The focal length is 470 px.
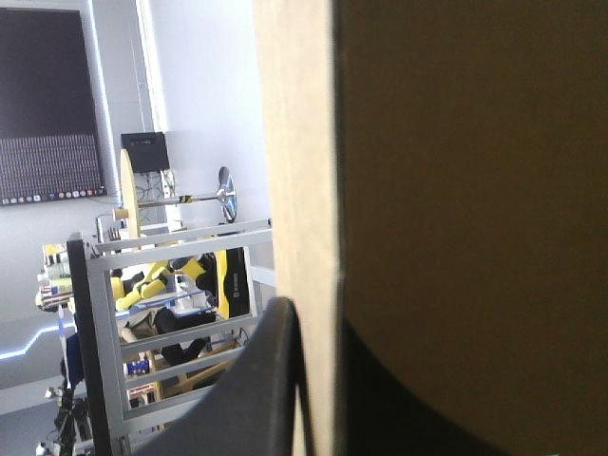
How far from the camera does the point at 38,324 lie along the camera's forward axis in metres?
4.176

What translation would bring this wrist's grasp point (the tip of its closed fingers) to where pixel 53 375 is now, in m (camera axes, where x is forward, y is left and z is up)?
(4.123, 2.203, -1.500)

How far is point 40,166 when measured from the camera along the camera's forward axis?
13.532ft

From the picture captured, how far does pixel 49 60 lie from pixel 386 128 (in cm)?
479.0

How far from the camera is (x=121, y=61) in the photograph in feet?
14.054

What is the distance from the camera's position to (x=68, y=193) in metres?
4.230

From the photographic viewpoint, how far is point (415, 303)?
9.1 cm

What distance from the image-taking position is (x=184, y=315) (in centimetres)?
338.5

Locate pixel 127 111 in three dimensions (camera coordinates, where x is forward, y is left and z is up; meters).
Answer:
(4.307, 1.570, 0.849)

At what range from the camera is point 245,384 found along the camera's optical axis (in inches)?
3.03

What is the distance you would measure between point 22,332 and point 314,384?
4818 millimetres

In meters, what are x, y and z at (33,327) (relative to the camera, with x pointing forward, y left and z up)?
(4.162, 2.334, -1.077)

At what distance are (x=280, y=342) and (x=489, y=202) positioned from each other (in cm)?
4.8

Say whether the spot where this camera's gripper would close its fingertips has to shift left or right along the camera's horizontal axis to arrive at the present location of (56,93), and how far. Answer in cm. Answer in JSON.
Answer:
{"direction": "left", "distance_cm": 214.2}

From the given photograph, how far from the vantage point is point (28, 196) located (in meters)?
4.092

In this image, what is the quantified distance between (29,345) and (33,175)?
4.883ft

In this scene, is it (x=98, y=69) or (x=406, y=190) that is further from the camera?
(x=98, y=69)

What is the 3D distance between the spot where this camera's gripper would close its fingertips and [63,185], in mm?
4602

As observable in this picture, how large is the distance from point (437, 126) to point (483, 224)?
0.022 meters

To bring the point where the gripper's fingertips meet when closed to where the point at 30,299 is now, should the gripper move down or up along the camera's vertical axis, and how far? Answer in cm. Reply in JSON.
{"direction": "down", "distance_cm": 79.9}

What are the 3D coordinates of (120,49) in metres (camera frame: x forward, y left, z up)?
(4.280, 1.625, 1.401)

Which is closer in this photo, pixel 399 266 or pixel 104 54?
pixel 399 266

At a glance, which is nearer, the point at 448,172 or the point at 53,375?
the point at 448,172

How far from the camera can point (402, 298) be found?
90 millimetres

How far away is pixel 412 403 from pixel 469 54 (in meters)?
0.058
